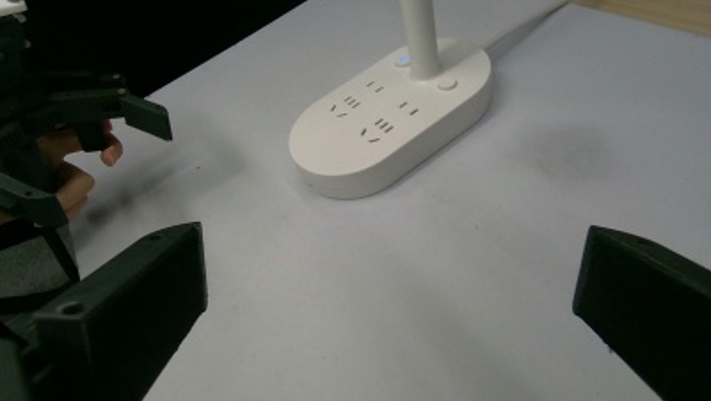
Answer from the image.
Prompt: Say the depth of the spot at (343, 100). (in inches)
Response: 12.7 inches

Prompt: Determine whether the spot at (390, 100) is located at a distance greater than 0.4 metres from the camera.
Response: nope

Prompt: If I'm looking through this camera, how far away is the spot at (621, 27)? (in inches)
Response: 13.1 inches

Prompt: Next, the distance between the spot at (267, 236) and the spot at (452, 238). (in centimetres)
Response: 13.7 centimetres

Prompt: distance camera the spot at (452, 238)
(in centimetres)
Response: 25.4 centimetres

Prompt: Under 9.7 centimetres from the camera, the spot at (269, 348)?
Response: nope

